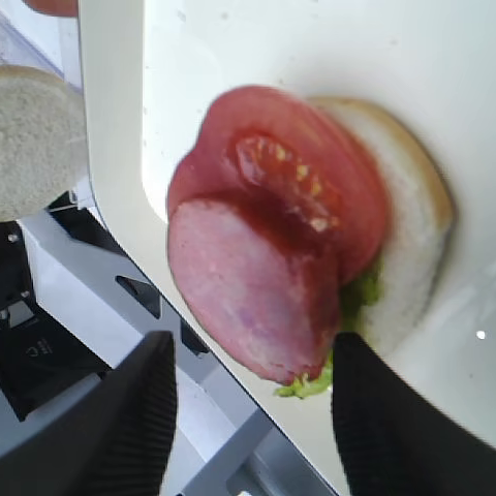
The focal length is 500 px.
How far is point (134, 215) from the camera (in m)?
0.266
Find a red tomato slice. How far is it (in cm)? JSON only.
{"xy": [265, 142], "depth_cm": 13.1}
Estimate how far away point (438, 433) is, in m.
0.077
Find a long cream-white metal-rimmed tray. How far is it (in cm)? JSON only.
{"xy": [481, 76], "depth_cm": 11.5}
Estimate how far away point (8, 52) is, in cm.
34.0
